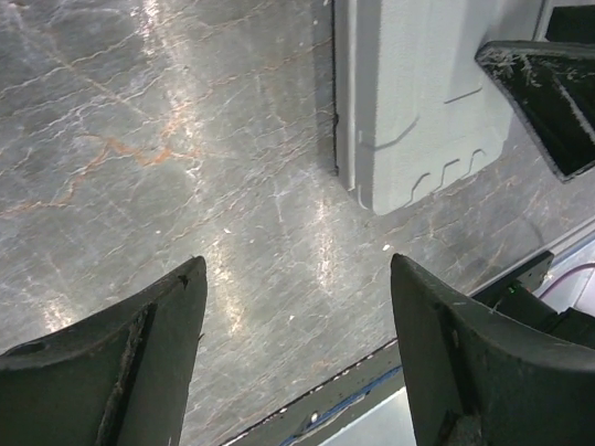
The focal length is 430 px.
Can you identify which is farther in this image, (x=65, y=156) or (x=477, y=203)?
(x=477, y=203)

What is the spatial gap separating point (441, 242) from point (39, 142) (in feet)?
1.122

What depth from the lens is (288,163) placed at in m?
0.260

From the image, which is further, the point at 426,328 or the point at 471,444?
the point at 426,328

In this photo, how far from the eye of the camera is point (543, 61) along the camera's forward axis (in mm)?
200

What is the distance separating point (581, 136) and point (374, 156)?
9.8 centimetres

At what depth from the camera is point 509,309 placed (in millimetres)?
527

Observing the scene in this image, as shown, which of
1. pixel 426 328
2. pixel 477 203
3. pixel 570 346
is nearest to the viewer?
pixel 570 346

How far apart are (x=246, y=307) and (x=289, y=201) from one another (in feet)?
0.287

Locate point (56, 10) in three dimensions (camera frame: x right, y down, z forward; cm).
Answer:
(-9.0, -8.0, 15.9)

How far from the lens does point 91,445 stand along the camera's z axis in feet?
0.230

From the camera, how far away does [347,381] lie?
461mm

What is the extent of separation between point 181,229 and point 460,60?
175 mm

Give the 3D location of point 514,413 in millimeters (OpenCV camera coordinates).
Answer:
(32, 28, 63)

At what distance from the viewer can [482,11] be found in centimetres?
20.8

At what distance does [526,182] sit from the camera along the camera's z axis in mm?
444

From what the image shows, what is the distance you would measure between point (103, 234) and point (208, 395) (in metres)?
0.183

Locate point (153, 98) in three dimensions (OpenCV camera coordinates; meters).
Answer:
(-0.066, -0.057, 0.197)

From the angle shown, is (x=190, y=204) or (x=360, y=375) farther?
(x=360, y=375)

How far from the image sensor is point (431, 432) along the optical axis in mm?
105

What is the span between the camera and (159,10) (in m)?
0.178

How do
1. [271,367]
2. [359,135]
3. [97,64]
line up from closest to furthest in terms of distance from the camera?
[97,64] → [359,135] → [271,367]
